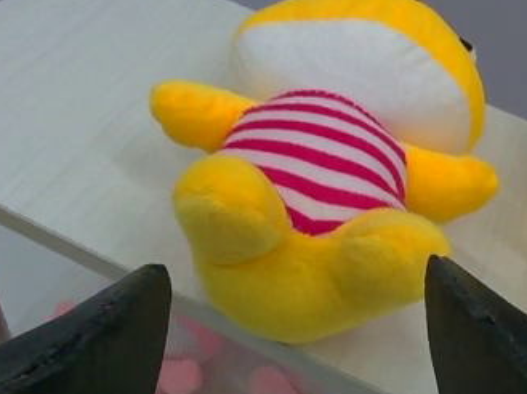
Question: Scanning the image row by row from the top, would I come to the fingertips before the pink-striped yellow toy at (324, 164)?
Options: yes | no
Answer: no

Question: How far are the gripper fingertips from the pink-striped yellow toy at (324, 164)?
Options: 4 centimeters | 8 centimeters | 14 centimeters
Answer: 8 centimeters

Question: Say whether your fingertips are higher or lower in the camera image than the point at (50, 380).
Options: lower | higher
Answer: higher

